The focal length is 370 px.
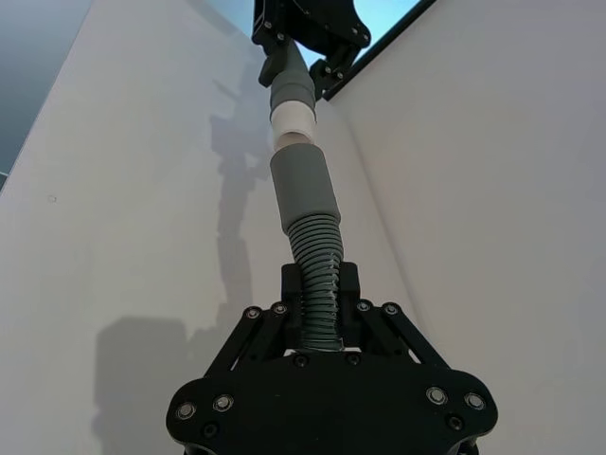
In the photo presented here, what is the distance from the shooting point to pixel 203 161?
40.1 centimetres

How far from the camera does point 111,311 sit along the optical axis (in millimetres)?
232

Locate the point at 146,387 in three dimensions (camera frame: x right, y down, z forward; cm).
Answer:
(-9.5, 9.6, 22.1)

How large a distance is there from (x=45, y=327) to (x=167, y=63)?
359mm

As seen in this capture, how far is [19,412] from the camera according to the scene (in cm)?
17.1

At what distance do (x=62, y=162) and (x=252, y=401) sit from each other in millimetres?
253

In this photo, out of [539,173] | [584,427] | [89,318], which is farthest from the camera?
[539,173]

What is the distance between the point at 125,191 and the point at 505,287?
19.64 inches

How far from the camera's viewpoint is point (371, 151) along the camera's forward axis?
0.83 metres

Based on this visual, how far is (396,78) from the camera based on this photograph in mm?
846

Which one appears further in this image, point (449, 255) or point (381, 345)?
point (449, 255)

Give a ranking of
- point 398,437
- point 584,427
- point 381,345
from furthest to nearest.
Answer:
point 584,427, point 381,345, point 398,437

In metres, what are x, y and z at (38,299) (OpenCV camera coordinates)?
(-0.148, 0.040, 0.204)

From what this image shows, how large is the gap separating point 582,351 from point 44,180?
22.38 inches

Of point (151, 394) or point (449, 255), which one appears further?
point (449, 255)

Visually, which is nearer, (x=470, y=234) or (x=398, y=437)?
(x=398, y=437)

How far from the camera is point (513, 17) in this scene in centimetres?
65.4

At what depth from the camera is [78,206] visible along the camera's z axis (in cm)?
26.0

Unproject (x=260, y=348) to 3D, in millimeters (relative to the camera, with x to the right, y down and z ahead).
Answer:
(-16, 44, 134)

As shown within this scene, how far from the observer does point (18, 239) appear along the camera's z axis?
218 millimetres

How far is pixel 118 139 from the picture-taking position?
32.6cm

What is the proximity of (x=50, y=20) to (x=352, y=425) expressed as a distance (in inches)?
39.26

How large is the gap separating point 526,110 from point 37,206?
65.1cm
